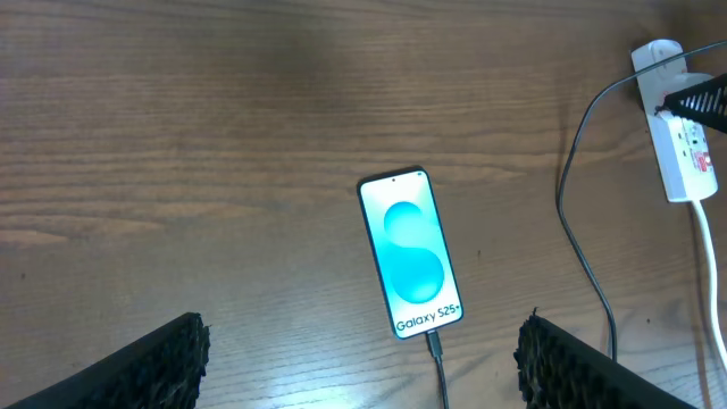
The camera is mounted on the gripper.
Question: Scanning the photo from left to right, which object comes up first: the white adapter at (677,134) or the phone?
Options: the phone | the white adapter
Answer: the phone

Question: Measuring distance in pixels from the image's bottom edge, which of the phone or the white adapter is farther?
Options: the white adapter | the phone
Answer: the white adapter

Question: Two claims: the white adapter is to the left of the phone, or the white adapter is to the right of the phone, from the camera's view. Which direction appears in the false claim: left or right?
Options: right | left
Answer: left

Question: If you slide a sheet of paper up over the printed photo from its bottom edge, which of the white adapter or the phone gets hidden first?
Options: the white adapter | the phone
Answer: the phone

